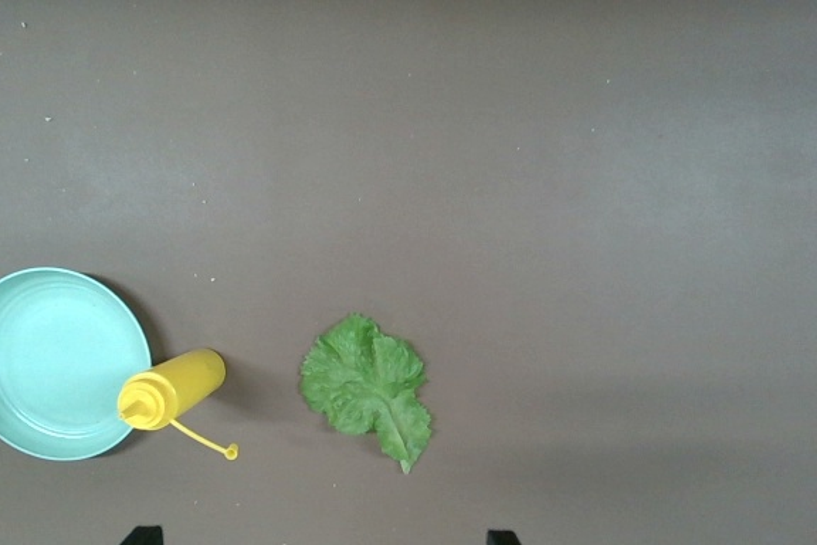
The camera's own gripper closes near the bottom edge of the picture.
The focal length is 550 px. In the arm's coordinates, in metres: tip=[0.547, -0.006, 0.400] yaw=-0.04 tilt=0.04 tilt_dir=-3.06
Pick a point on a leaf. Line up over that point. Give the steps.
Leaf: pixel (360, 375)
Going straight down, the gripper lands at: (367, 355)
Error right in the image ≈ -0.007 m
Error up in the image ≈ -0.020 m
Image right, in the arm's axes = (cos(yaw), sin(yaw)) = (cos(-0.04), sin(-0.04)) = (0.999, -0.040)
Image up, in the arm's axes = (-sin(yaw), cos(yaw)) = (0.040, 0.999)
Move = error right × image right + error up × image up = -0.007 × (0.999, -0.040) + (-0.020) × (0.040, 0.999) = (-0.008, -0.020) m
Target = tip + move = (0.547, -0.006) + (-0.008, -0.020) = (0.539, -0.026) m
Length of the move = √((-0.008)² + (-0.020)²) = 0.022 m
Lined up to begin with (within 0.02 m)? 0.022 ≥ 0.02, so no
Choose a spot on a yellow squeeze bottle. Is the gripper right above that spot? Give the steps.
Yellow squeeze bottle: pixel (159, 393)
Going straight down, the gripper lands at: (367, 355)
Error right in the image ≈ -0.155 m
Error up in the image ≈ -0.009 m
Image right, in the arm's axes = (cos(yaw), sin(yaw)) = (cos(-0.04), sin(-0.04)) = (0.999, -0.040)
Image up, in the arm's axes = (-sin(yaw), cos(yaw)) = (0.040, 0.999)
Move = error right × image right + error up × image up = -0.155 × (0.999, -0.040) + (-0.009) × (0.040, 0.999) = (-0.155, -0.003) m
Target = tip + move = (0.547, -0.006) + (-0.155, -0.003) = (0.392, -0.009) m
Length of the move = √((-0.155)² + (-0.003)²) = 0.155 m
Lined up (within 0.02 m)? 0.155 ≥ 0.02, so no
